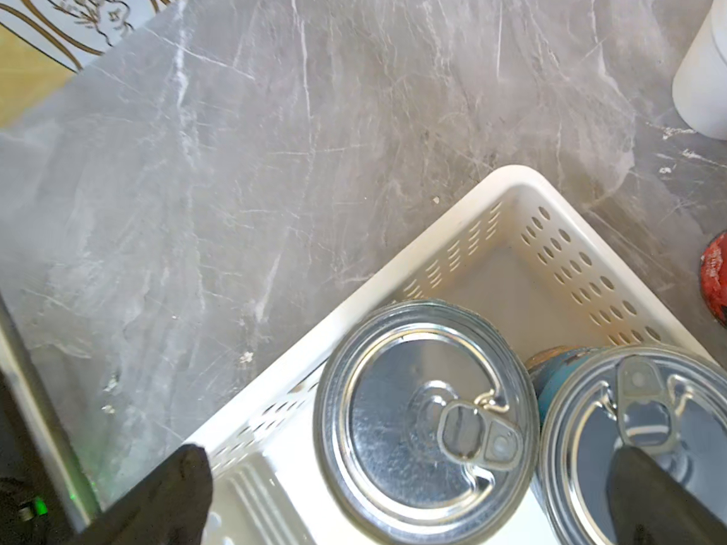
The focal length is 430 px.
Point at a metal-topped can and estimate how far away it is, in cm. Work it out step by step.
Position in the image: (427, 417)
Edges: (314, 426), (539, 426)
Size in pixels = 539 - 314 = 225 px
Physical size ≈ 8.5 cm
Depth = focal length * physical size / size in pixels = 430 * 8.5 / 225 = 16.2 cm
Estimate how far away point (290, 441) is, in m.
0.266
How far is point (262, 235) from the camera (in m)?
0.304
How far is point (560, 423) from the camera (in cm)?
16.0
